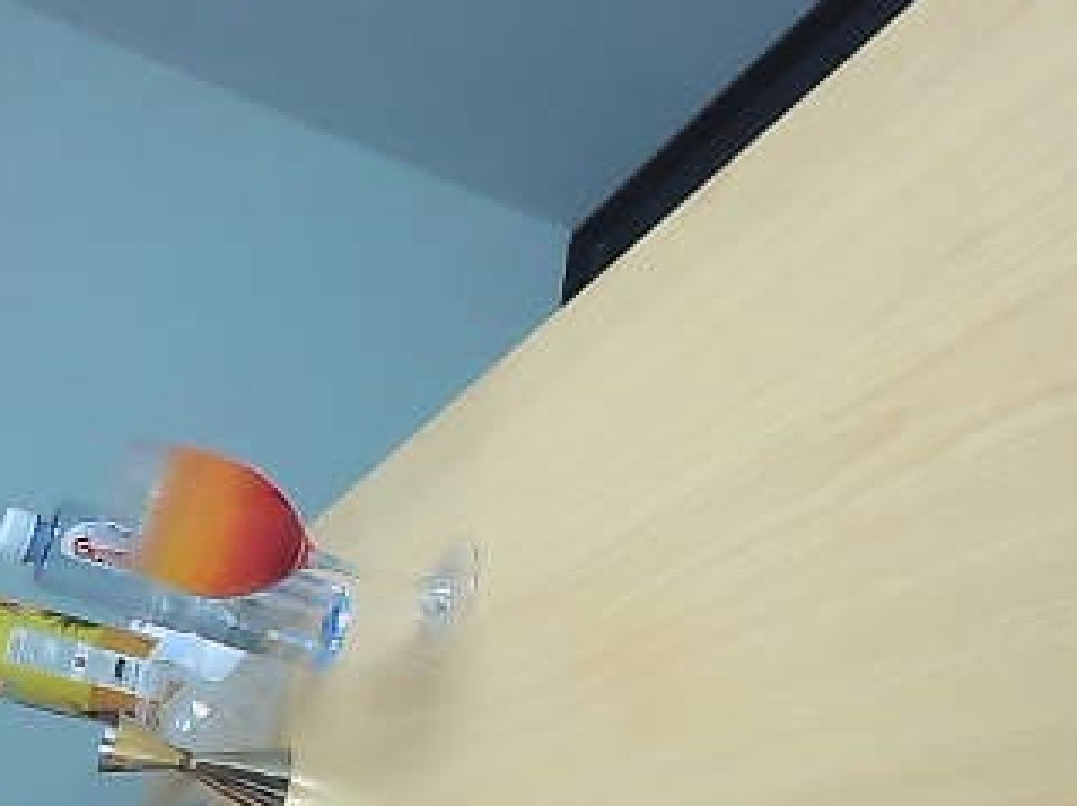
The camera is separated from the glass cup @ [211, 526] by 81 centimeters.
